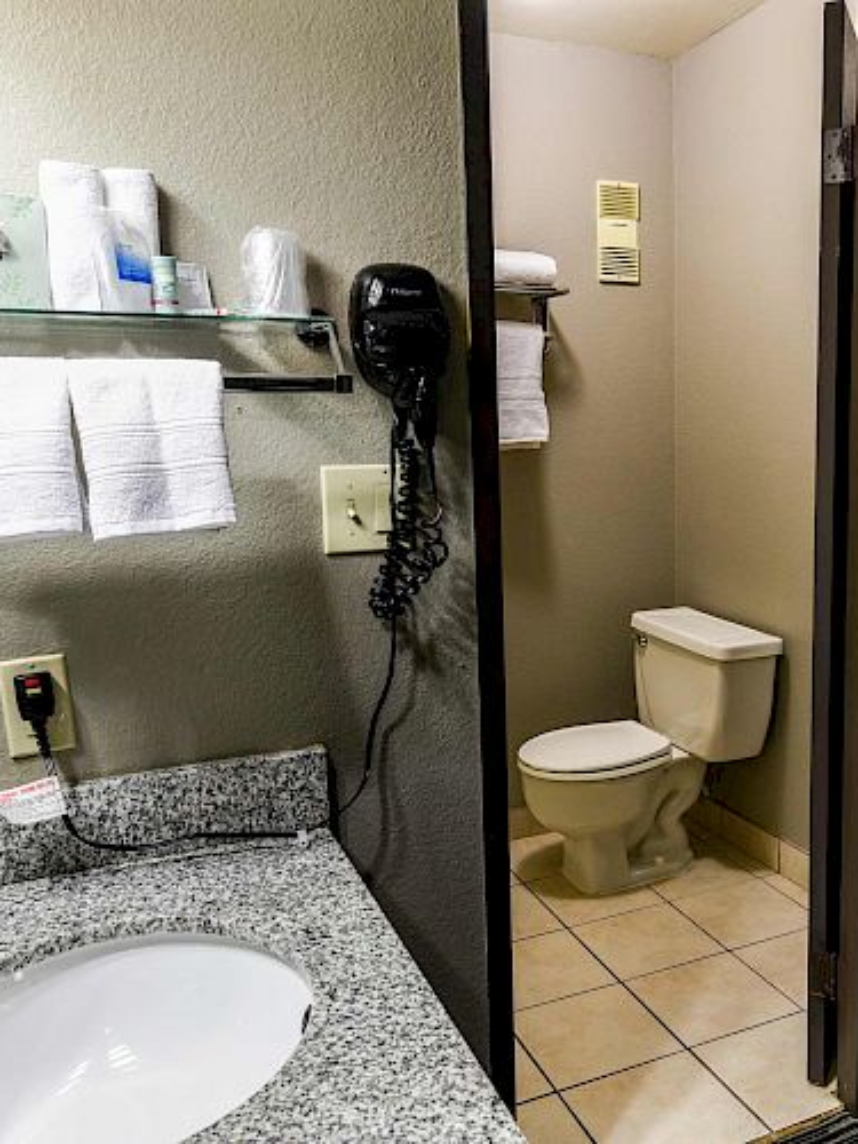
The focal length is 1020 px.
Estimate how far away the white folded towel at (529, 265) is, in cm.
281.8
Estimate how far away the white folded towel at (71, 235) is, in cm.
107.8
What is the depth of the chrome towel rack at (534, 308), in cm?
296.1
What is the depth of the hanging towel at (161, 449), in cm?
107.3
